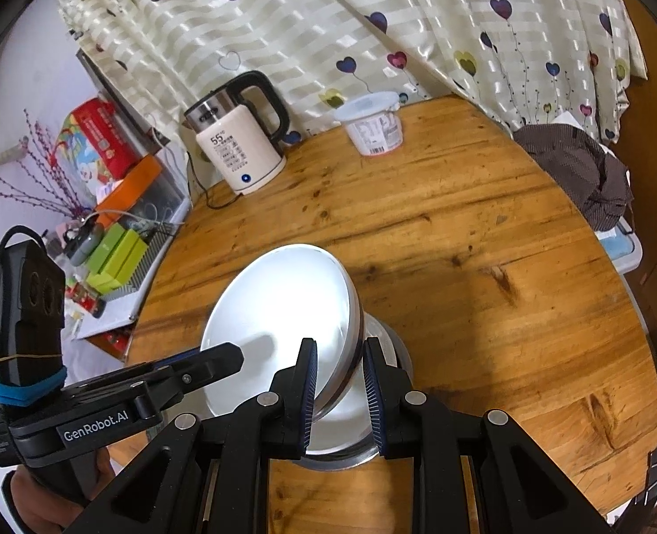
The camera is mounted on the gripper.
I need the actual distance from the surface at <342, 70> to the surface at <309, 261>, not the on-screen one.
60.5 cm.
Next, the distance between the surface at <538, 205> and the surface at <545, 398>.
21.3 cm.
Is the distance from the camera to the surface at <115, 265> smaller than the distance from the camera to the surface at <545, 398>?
No.
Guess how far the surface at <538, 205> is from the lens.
23.7 cm.
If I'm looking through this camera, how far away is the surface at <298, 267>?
17.1 cm.
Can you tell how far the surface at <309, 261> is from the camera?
16.4 cm.
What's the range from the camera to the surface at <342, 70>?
53.4 cm.
